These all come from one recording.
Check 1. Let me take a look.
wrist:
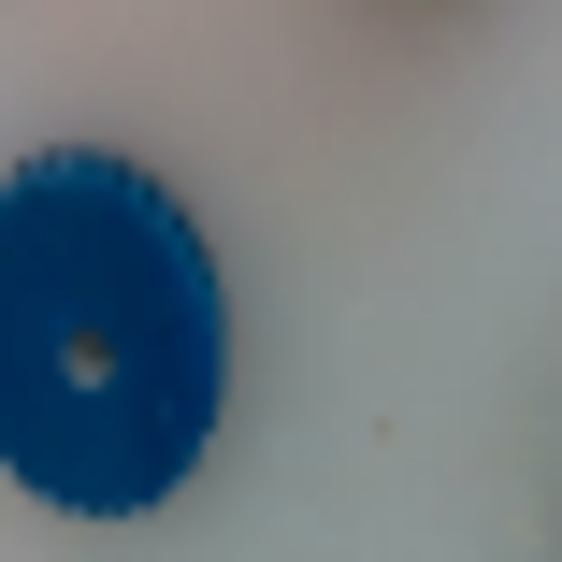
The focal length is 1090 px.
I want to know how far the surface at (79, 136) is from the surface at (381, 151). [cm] 9.2
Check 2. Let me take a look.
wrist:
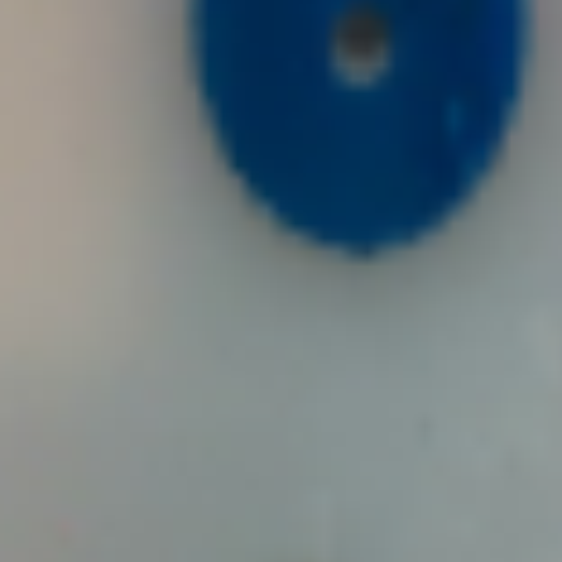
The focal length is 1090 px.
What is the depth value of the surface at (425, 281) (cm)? 31.9
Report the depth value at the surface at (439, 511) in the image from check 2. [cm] 34.0
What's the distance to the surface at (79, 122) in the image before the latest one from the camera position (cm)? 33.0
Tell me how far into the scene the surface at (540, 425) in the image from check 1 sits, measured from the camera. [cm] 31.9
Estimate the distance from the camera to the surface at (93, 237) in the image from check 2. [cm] 34.0
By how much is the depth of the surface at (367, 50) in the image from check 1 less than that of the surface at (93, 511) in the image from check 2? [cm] 5.0
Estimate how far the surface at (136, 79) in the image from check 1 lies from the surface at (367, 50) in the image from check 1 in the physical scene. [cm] 6.9
